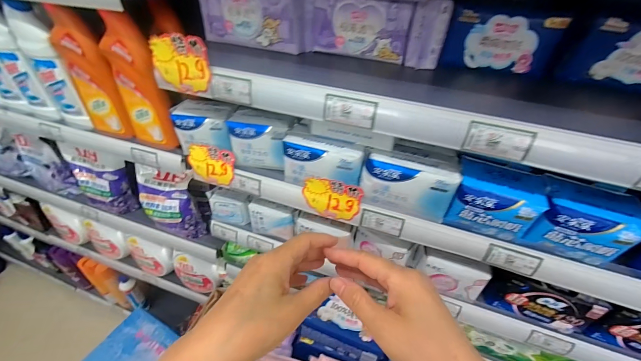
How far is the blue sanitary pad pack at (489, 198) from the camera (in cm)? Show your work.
Opposite edges: (458, 186), (547, 209)
True size: about 12.9 cm
Size in pixels = sqrt((547 - 458)^2 + (209 - 186)^2) = 92 px
Focal length: about 280 px
Distance = focal length * true size / size in pixels = 280 * 12.9 / 92 = 39.3 cm
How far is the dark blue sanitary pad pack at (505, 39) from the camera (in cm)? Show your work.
Opposite edges: (447, 32), (558, 44)
True size: about 15.9 cm
Size in pixels = sqrt((558 - 447)^2 + (44 - 32)^2) = 112 px
Distance = focal length * true size / size in pixels = 280 * 15.9 / 112 = 39.8 cm
